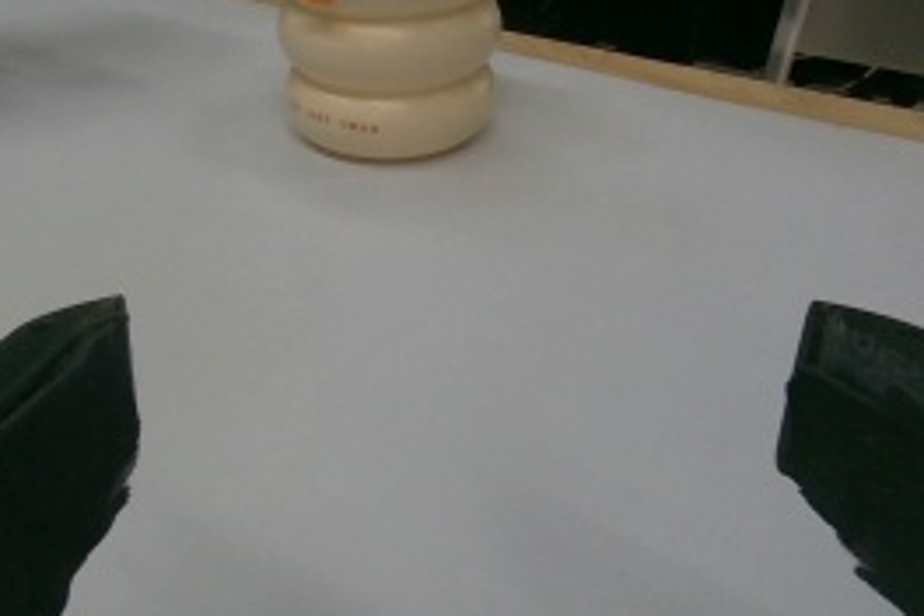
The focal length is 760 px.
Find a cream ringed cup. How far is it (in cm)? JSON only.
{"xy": [390, 33], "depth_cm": 31.0}
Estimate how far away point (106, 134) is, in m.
0.380
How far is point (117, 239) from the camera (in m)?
0.301
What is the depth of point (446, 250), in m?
0.291
